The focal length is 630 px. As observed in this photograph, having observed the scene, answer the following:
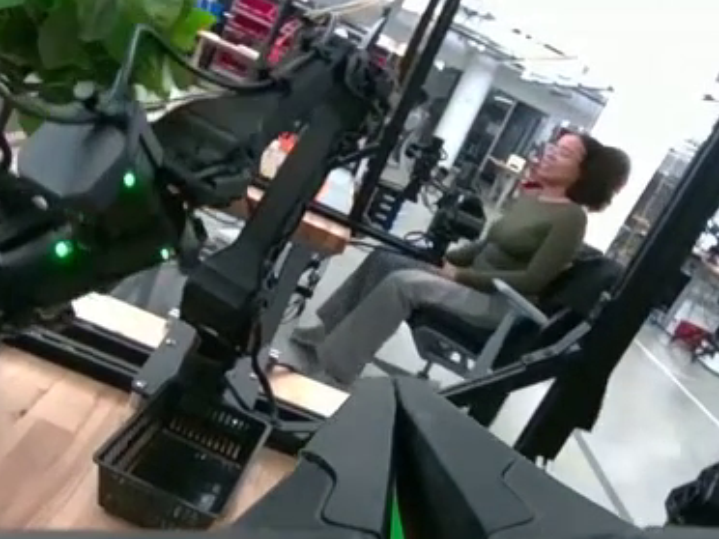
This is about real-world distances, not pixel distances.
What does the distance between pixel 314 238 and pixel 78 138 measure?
1.248 m

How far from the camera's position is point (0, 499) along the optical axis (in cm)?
46.4

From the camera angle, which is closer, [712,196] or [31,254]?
[31,254]

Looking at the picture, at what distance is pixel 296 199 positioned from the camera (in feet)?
1.825

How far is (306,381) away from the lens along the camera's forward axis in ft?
2.568

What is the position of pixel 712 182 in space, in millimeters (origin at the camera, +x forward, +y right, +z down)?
(577, 320, -78)

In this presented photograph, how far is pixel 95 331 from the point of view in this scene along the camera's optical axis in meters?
0.698

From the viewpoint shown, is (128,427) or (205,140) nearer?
(205,140)

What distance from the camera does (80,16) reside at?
393 mm

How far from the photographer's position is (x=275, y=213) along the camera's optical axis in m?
0.557

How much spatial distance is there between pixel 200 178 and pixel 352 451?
379 millimetres

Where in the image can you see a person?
[495,265]

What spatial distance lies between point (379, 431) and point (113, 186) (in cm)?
32.9

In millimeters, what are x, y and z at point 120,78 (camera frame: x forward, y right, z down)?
(405, -154, -123)

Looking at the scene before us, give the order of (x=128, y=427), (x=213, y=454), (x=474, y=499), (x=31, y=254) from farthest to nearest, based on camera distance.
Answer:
1. (x=213, y=454)
2. (x=128, y=427)
3. (x=31, y=254)
4. (x=474, y=499)

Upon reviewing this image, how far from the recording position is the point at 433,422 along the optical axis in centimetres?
8.3

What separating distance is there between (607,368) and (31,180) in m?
0.544

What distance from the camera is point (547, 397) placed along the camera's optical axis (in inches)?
26.04
